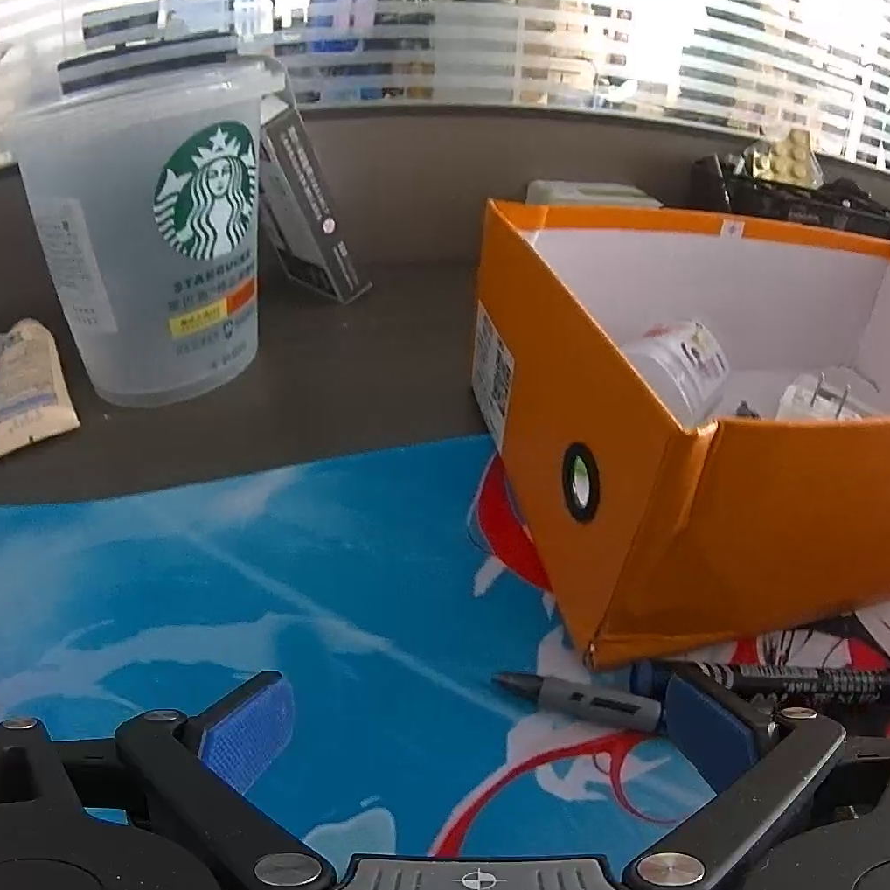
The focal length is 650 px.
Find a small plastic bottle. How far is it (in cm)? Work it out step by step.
Position in the image: (682, 359)
Endpoints: (654, 327), (714, 401)
Size in the image = √((714 - 654)² + (401 - 327)²) = 95 px
Actual size ≈ 4.6 cm
Distance from the camera = focal length · actual size / size in the image = 650 · 4.6 / 95 = 31.5 cm
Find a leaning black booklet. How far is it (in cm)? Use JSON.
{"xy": [310, 206], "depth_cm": 36.0}
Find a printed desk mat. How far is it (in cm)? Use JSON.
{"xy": [236, 582], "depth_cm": 23.9}
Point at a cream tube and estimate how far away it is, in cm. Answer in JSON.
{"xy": [26, 385], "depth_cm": 30.6}
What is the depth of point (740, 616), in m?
0.210
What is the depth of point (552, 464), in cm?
23.2
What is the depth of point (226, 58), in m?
0.350
